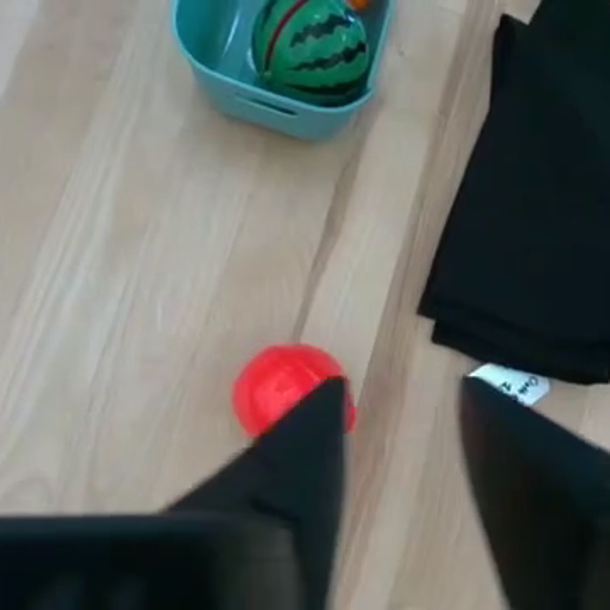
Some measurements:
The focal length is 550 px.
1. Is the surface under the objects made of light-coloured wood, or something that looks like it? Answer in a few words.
Yes, it looks like light wood.
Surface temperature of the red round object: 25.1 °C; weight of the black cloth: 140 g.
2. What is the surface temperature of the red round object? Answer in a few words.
25.1 °C
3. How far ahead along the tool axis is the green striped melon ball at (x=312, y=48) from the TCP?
20.5 cm
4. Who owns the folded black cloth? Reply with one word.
Unknown
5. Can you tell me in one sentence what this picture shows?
A gripper's dark jaws are above a light wooden surface with a red round object, a folded black cloth and a teal basket holding a green striped ball.
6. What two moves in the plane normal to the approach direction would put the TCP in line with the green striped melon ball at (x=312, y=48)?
left 3.4 cm; up 8.5 cm
